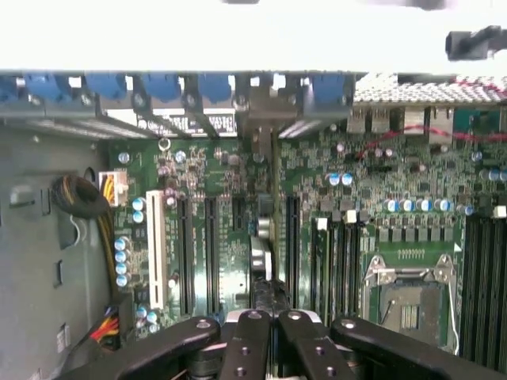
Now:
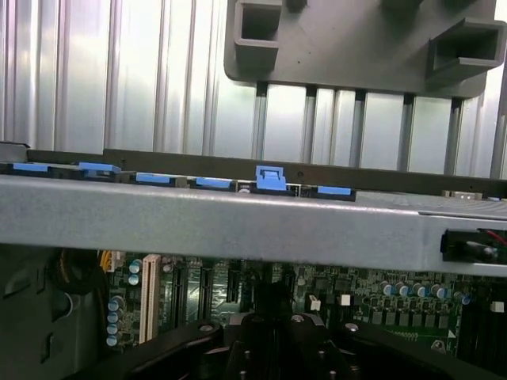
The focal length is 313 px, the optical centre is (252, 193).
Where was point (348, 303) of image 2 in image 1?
[354, 220]
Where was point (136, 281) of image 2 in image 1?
[141, 218]
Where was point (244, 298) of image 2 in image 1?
[250, 228]
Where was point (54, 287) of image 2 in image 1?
[59, 214]
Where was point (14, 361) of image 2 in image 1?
[28, 276]
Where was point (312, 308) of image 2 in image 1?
[319, 227]
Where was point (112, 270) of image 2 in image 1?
[115, 204]
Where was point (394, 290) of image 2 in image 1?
[398, 208]
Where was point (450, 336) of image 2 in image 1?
[456, 249]
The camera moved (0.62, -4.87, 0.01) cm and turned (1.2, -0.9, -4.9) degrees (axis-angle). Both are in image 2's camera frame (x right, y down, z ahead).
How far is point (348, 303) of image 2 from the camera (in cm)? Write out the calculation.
Same point in image 1: (354, 220)
Lens distortion: small
Corrected for the turn = (354, 220) rotated by (-1.2, 0.9, 4.9) degrees = (357, 236)
Parallax in y = 236 − 303 = -67 px
Pixels from centre = 236 − 193 = 43 px
Depth = (focal length × move down − pixels from centre × move ahead) / parallax = (313 × (-4.87) − 43 × 0.01) / (-67) = (-1524.31 − 0.43) / (-67) = -1524.74 / (-67) = 22.8 cm
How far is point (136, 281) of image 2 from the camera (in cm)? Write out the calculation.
Same point in image 1: (141, 218)
Lens distortion: small
Corrected for the turn = (141, 218) rotated by (-1.2, 0.9, 4.9) degrees = (144, 215)
Parallax in y = 215 − 281 = -66 px
Pixels from centre = 215 − 193 = 22 px
Depth = (focal length × move down − pixels from centre × move ahead) / parallax = (313 × (-4.87) − 22 × 0.01) / (-66) = (-1524.31 − 0.22) / (-66) = -1524.53 / (-66) = 23.1 cm
